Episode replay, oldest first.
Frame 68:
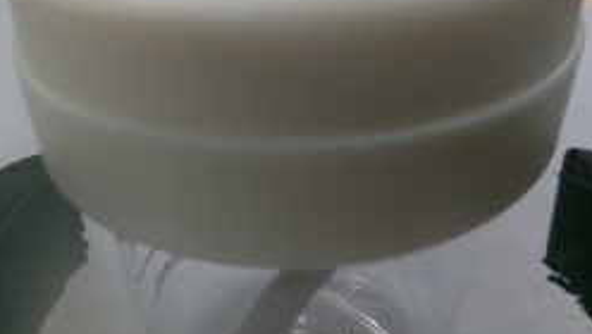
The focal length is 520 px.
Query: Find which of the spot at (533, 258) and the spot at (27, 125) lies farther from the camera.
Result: The spot at (27, 125)
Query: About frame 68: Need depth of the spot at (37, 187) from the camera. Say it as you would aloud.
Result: Seventy-two millimetres
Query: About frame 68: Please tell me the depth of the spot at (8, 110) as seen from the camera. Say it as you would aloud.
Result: Two hundred fifty-seven millimetres
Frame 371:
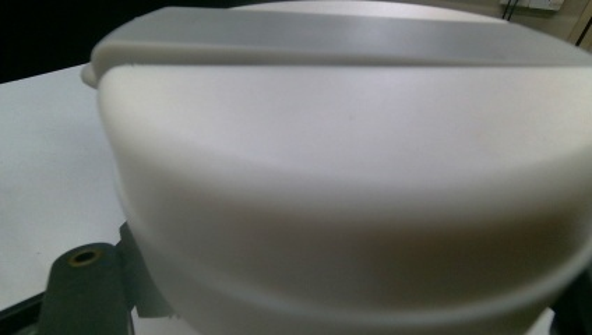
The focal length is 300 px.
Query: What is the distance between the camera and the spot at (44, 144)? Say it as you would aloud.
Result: Two hundred thirty millimetres
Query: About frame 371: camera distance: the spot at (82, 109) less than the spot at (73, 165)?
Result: No
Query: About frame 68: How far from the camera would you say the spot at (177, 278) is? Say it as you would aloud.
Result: One hundred seventy-seven millimetres
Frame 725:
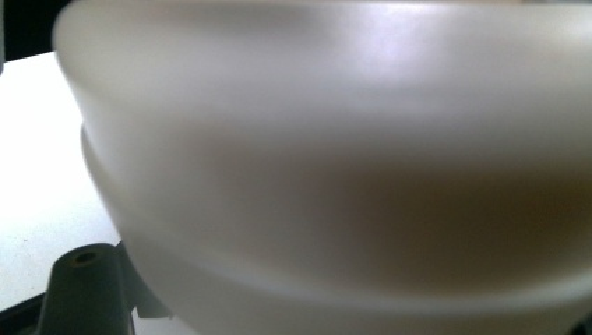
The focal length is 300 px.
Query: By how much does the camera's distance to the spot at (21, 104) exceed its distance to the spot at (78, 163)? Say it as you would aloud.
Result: Fifty-five millimetres
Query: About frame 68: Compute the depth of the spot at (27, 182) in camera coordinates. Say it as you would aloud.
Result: Seventy-one millimetres
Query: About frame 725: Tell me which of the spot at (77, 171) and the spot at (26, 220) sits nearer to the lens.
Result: The spot at (26, 220)
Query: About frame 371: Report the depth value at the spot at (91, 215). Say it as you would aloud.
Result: One hundred seventy-seven millimetres
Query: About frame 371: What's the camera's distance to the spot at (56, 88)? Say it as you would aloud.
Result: Three hundred eleven millimetres
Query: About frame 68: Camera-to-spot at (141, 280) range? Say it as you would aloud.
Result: One hundred seventy-six millimetres
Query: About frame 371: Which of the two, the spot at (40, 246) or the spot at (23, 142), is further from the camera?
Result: The spot at (23, 142)
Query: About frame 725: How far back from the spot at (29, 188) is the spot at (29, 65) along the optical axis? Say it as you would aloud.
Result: One hundred thirty-eight millimetres
